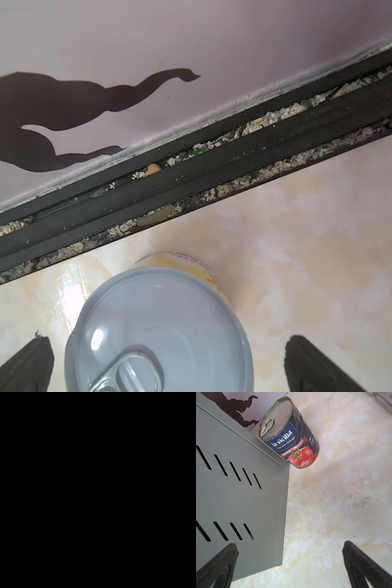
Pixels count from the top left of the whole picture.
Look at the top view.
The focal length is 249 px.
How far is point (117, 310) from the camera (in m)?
0.103
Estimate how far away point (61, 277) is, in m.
0.168
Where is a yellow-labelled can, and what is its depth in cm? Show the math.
Location: (158, 357)
Edges: (65, 348), (250, 348)
Apparent size = 250 - 65 = 185 px
Actual size ≈ 7.5 cm
Depth = focal length · actual size / apparent size = 249 · 7.5 / 185 = 10.1 cm
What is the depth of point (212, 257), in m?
0.158
